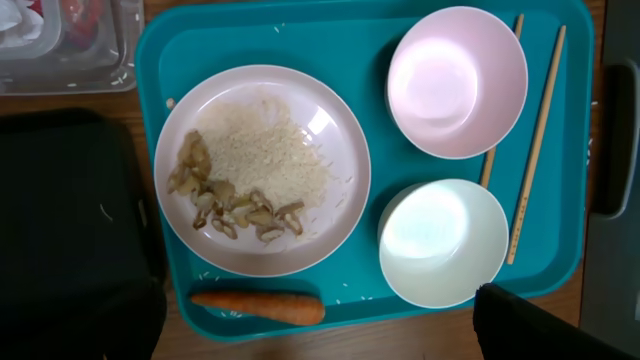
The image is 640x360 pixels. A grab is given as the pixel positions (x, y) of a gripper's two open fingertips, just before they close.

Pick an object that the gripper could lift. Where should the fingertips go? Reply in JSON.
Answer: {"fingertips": [[129, 223], [162, 215]]}

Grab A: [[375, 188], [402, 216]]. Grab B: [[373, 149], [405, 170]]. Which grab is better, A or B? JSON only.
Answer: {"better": "A", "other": "finger_hits_object"}

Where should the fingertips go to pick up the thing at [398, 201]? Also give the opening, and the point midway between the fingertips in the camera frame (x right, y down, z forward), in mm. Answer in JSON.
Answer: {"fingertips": [[378, 190], [401, 210]], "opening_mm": 31, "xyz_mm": [65, 18, 303]}

